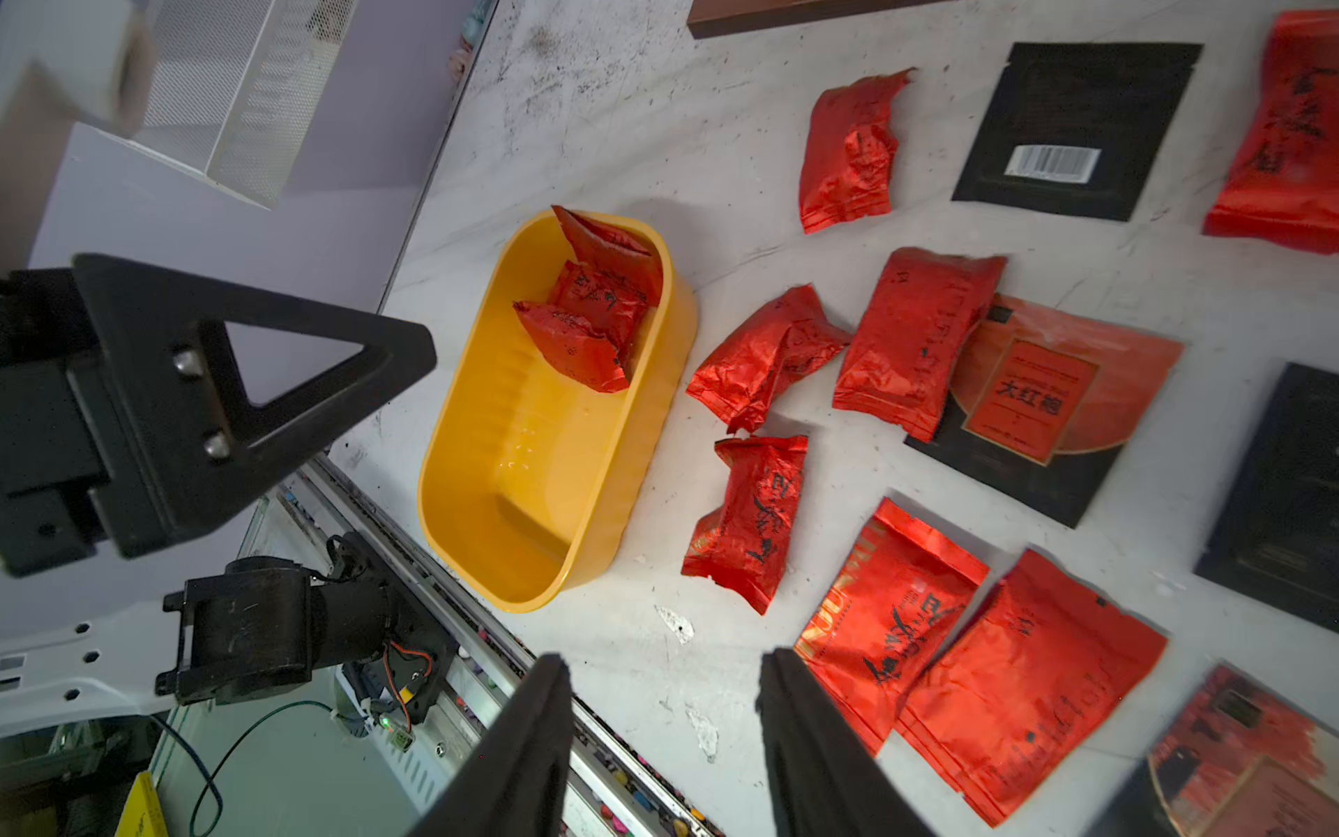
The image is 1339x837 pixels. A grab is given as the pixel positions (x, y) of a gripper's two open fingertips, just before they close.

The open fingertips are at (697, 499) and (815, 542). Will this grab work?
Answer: Yes

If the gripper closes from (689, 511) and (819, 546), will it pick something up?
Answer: Yes

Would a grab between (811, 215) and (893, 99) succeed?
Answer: No

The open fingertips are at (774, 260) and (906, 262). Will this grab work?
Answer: No

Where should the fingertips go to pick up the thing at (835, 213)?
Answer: [[791, 167], [919, 149]]

